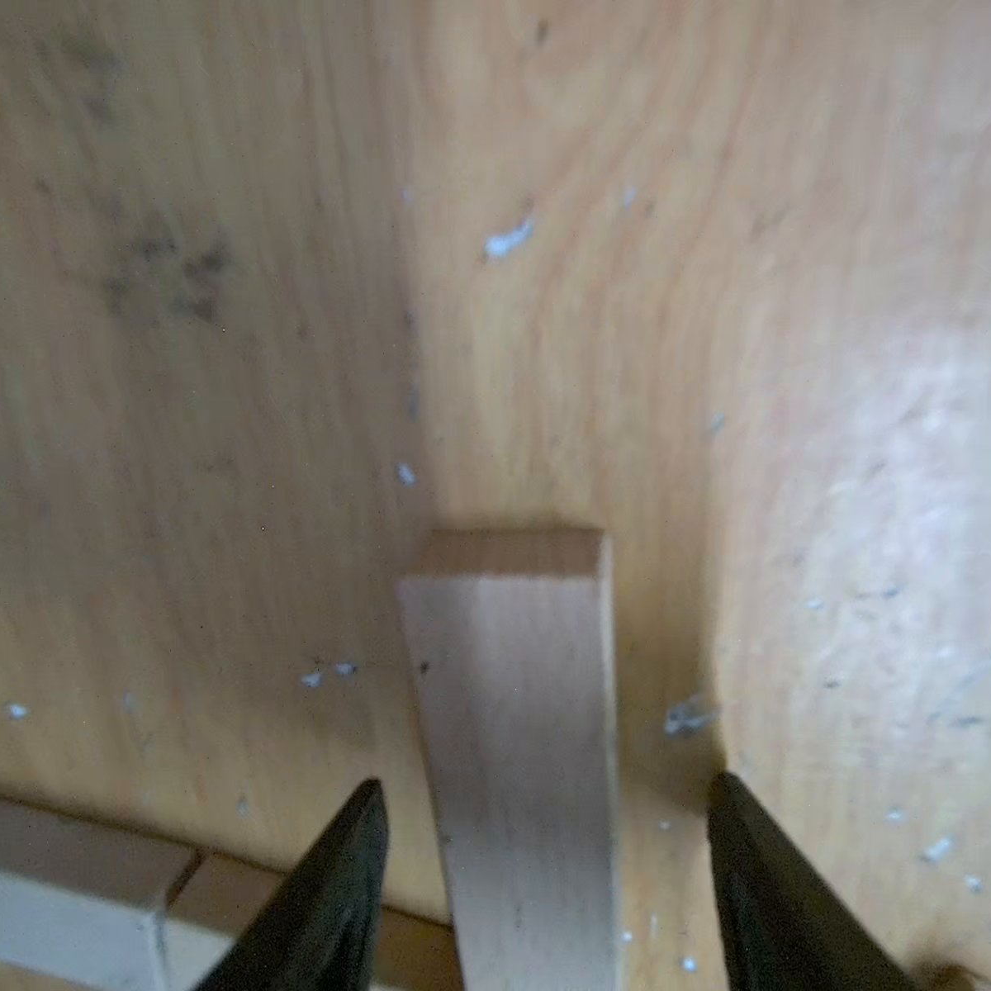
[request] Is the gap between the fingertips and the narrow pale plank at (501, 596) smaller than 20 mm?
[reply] No
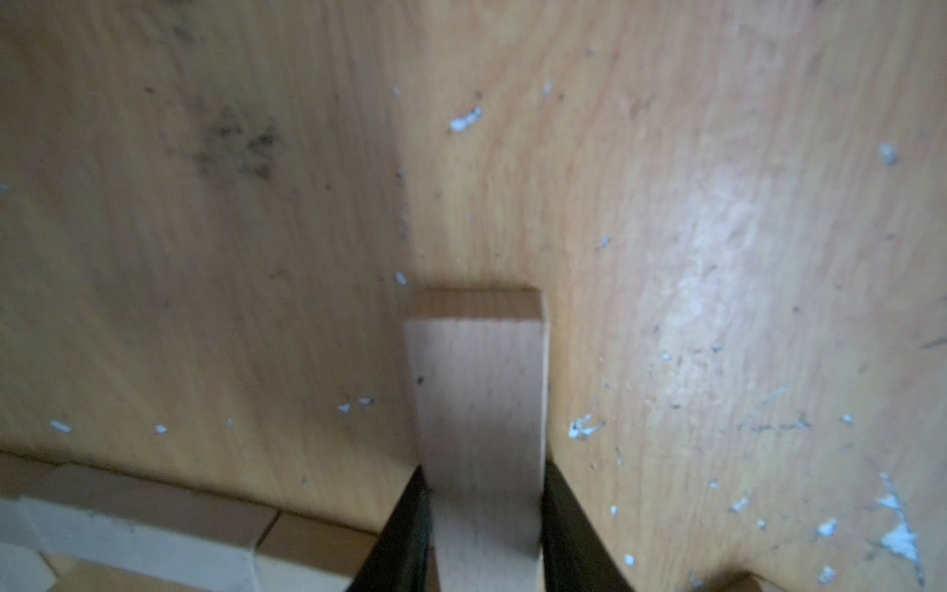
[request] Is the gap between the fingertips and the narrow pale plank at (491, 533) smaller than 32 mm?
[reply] Yes
